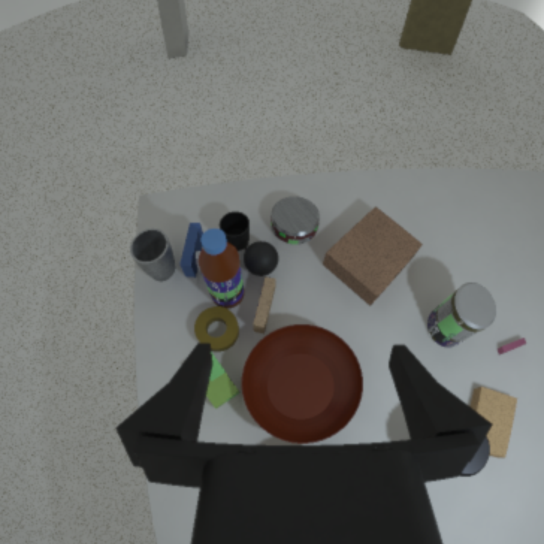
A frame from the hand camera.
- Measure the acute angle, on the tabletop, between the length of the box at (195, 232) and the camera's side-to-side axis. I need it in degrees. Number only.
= 85
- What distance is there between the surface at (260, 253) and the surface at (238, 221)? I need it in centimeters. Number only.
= 9.4
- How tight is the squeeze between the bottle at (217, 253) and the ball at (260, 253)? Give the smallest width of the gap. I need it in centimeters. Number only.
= 1.7
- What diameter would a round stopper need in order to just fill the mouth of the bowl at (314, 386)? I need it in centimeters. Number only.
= 16.7
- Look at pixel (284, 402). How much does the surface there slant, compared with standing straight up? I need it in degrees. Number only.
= 89
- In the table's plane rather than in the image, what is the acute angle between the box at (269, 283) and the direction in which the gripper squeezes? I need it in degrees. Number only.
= 79
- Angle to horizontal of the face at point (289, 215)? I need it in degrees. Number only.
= 0
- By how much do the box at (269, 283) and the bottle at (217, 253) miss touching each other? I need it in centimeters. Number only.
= 3.0
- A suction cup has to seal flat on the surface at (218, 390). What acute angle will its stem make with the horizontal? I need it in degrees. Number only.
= 89
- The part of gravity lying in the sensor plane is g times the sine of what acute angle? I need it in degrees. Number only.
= 26
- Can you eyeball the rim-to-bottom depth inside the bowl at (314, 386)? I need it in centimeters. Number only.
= 3.8
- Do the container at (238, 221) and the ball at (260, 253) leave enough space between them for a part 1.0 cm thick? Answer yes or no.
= yes
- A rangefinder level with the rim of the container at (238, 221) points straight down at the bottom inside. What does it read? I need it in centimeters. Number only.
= 4.6
